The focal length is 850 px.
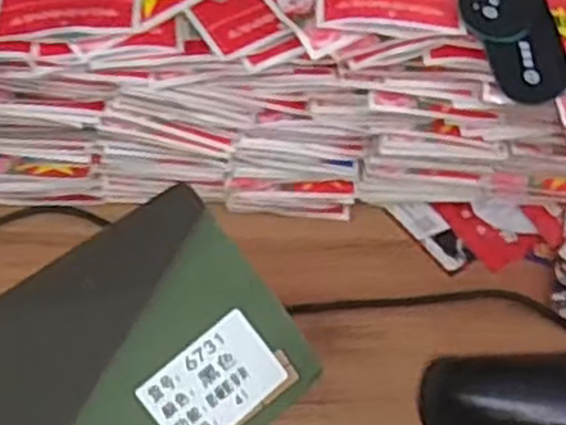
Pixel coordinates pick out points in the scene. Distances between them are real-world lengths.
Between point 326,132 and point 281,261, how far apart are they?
0.140 metres

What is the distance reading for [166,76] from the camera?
0.712 meters

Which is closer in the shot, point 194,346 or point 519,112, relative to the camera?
point 194,346

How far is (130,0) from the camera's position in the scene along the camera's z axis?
702 mm

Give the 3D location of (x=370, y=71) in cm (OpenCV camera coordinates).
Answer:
(7.3, -11.6, 68.7)

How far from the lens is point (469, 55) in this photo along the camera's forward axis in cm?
67.1

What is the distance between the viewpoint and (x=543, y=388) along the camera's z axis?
438 mm

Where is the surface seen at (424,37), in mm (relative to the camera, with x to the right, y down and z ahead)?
(114, -140, 667)

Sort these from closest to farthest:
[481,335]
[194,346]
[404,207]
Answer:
[194,346] < [481,335] < [404,207]

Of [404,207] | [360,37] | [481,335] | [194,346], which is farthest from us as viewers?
[404,207]

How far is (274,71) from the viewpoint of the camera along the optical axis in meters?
0.709

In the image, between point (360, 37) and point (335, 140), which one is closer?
point (360, 37)

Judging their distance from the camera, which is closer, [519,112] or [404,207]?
[519,112]

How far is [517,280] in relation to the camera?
2.604 ft

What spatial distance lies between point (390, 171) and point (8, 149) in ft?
1.162

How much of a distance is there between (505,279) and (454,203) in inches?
3.87

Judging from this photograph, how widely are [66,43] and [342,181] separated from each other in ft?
0.939

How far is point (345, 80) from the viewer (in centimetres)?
70.6

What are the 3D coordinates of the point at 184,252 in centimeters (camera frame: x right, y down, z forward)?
(-5.0, 2.0, 44.1)

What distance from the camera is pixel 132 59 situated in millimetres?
696

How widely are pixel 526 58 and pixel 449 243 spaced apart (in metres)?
0.234

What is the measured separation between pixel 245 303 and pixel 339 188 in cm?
39.9

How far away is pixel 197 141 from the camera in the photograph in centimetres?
78.0
